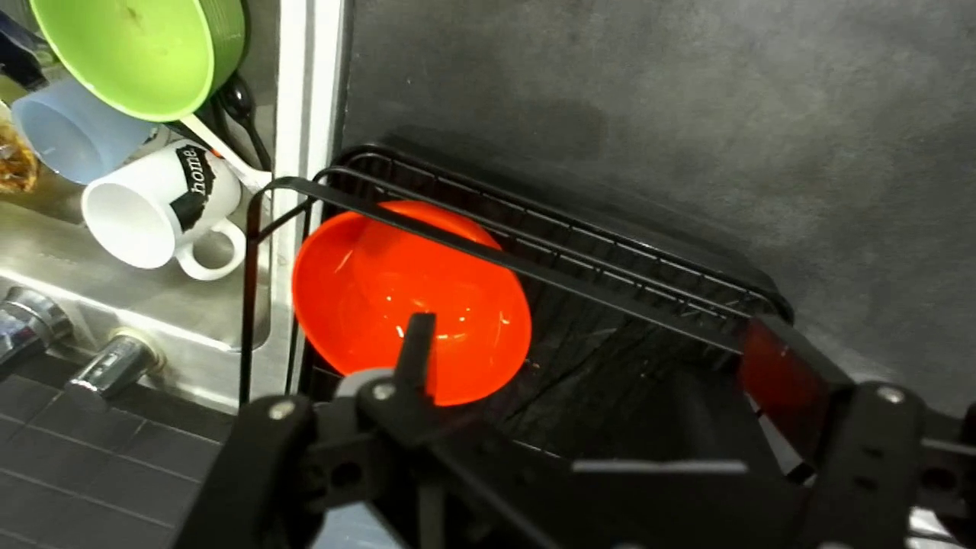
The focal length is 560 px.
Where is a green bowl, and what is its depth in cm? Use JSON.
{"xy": [150, 52], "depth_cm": 45.8}
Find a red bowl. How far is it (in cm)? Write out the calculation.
Position in the image: (377, 275)
Edges: (294, 273), (524, 358)
Span in pixels = sqrt((524 - 294)**2 + (358 - 273)**2) = 245 px
True span ~ 13.8 cm
Depth = focal length * true span / span in pixels = 560 * 13.8 / 245 = 31.5 cm
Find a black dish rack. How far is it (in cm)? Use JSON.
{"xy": [642, 311], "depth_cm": 25.1}
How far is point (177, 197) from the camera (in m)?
0.48
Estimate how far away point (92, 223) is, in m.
0.49
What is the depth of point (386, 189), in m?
0.32
